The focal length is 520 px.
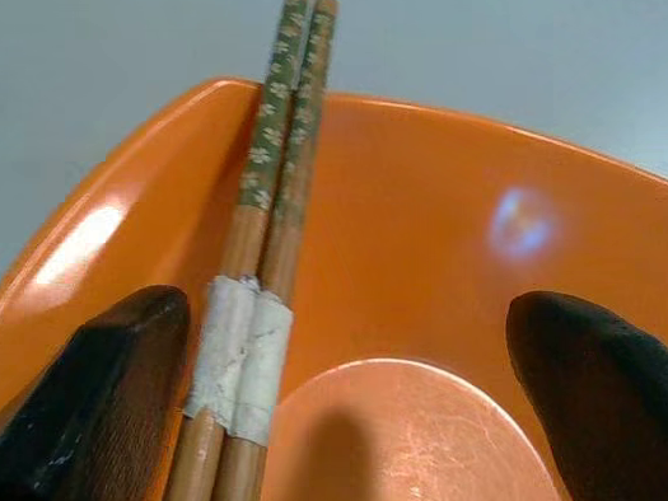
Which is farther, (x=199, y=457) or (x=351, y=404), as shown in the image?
(x=351, y=404)

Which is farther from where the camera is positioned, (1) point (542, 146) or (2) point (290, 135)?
(1) point (542, 146)

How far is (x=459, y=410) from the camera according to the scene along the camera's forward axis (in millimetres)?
147

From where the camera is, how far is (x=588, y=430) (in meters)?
0.079

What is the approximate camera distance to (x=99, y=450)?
63mm

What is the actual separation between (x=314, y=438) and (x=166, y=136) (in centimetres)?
8.6

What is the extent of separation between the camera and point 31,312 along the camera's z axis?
88mm

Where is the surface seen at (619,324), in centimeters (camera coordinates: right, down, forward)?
(4.4, 1.2, 8.0)

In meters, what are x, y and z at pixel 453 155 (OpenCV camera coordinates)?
(0.031, -0.025, 0.138)

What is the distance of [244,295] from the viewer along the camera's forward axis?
89 millimetres

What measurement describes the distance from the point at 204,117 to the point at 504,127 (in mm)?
79

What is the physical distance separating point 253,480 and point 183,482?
0.036ft

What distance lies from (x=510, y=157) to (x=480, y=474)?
0.087 m

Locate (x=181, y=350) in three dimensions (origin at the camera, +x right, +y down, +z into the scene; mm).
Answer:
(-29, 19, 96)

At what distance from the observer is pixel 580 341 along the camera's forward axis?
0.083 meters

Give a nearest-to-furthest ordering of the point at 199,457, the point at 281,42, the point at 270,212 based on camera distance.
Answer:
the point at 199,457
the point at 270,212
the point at 281,42

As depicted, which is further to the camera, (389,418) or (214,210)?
(389,418)

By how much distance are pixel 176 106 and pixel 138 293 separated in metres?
0.049

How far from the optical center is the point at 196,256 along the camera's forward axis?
0.378ft

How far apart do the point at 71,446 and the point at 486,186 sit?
0.117m

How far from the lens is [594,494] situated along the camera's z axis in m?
0.077

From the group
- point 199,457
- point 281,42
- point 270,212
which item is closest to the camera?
point 199,457

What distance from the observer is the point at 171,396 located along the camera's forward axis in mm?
92
